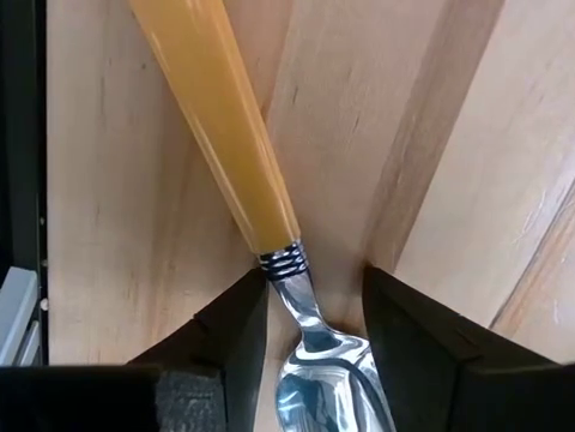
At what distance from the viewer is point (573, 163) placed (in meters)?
0.10

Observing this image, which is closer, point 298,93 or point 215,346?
point 215,346

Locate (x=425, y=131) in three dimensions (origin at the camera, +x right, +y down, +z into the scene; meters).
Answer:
(0.033, -0.020, 0.092)

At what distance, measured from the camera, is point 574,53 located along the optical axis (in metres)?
0.09

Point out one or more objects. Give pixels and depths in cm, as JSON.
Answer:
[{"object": "yellow handle", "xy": [216, 120], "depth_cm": 8.4}]

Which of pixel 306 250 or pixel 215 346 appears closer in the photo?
pixel 215 346

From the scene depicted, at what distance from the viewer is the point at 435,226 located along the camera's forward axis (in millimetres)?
102

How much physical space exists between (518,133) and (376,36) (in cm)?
4.1

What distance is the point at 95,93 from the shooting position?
0.09 meters

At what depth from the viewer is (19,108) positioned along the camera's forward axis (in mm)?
89

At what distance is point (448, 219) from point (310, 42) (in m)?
0.06

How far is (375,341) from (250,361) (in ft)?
0.11

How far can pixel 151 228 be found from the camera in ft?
0.33

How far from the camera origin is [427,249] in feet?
0.34

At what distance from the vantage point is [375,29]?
0.08 meters

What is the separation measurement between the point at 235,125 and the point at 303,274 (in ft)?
0.14

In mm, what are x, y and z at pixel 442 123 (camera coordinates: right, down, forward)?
(36, -22, 91)
